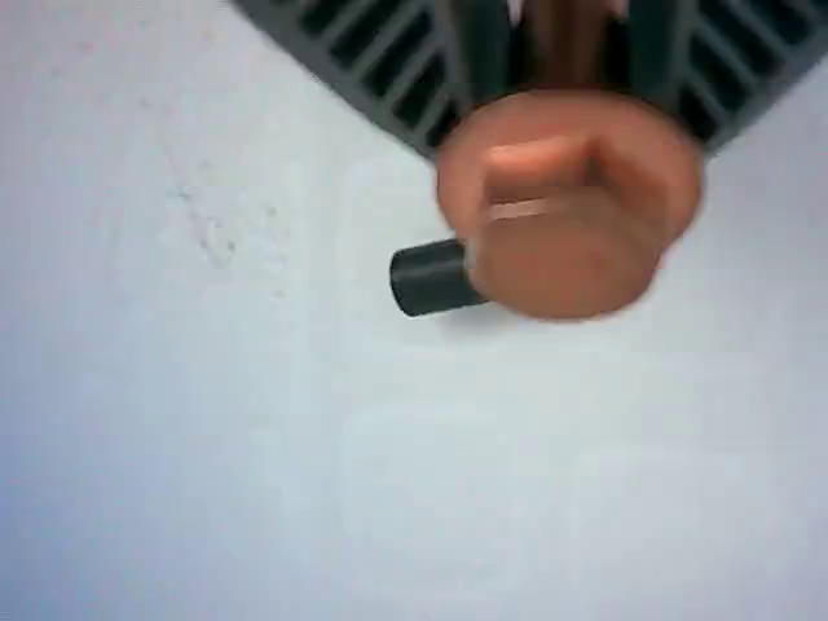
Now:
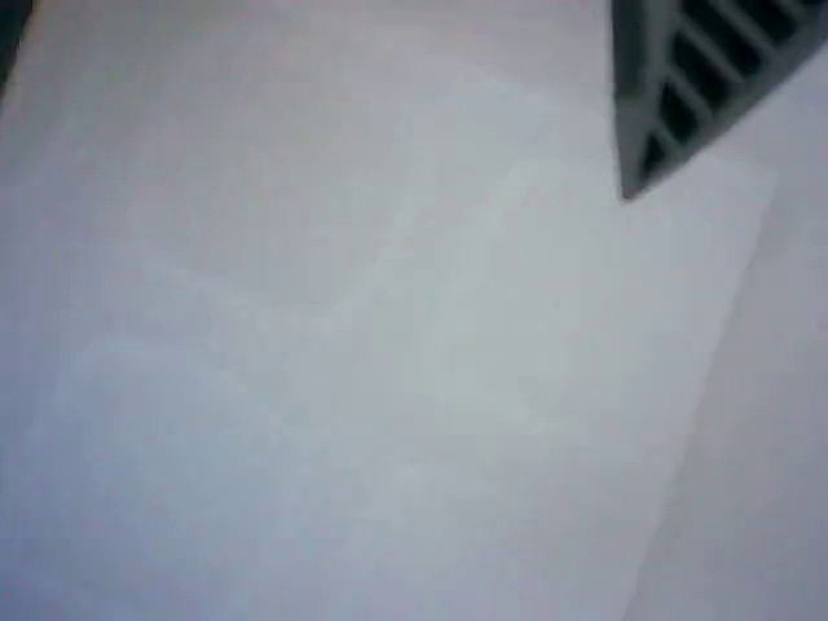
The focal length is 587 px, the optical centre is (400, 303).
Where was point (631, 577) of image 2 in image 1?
out of view
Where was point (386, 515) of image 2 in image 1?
out of view
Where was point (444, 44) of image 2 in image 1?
out of view
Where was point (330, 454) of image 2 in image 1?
out of view
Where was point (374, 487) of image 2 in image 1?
out of view
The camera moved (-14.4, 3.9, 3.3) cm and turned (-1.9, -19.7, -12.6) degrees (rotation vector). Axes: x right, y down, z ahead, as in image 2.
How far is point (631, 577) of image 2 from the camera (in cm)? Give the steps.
In image 1: out of view, so can't triangulate
Depth ≈ 25.4 cm
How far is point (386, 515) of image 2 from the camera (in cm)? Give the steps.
In image 1: out of view, so can't triangulate
Depth ≈ 25.5 cm
